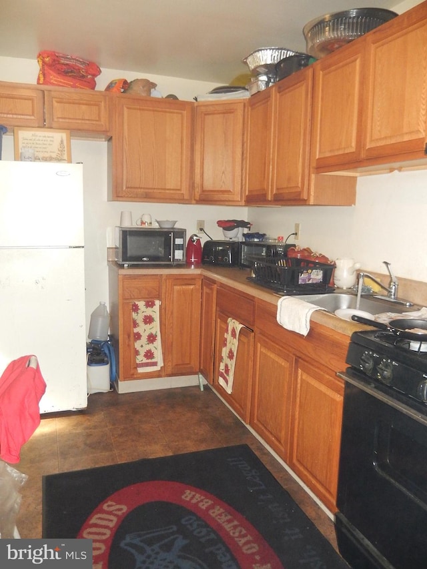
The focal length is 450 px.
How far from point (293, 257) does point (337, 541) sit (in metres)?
1.60

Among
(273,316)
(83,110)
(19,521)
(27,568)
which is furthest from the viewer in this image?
(83,110)

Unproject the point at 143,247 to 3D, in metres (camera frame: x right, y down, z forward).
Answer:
(-0.51, -0.27, 3.29)

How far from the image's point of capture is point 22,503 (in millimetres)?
2008

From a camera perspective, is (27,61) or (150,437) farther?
(27,61)

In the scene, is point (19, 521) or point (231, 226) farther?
point (231, 226)

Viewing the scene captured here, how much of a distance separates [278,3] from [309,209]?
4.01 feet

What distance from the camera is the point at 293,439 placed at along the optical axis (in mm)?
2109

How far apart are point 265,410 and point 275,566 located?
0.81 m

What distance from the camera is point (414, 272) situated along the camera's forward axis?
2164mm

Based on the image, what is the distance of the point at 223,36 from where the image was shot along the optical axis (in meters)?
2.80

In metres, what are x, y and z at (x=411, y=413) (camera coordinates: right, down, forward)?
(0.59, 0.38, 1.33)

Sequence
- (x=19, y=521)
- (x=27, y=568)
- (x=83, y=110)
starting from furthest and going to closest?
(x=83, y=110), (x=19, y=521), (x=27, y=568)

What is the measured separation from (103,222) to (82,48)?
123 cm

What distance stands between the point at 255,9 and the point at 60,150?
154cm

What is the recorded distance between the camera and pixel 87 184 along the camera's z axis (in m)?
3.51

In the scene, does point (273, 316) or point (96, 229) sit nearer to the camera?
point (273, 316)

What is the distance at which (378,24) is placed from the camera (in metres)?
2.05

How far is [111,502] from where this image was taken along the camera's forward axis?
202 centimetres

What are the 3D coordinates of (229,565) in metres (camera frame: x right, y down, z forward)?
(0.06, 1.05, 1.68)

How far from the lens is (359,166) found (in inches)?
81.4

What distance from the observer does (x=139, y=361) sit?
10.6ft

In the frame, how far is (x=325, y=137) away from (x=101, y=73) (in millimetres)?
2023
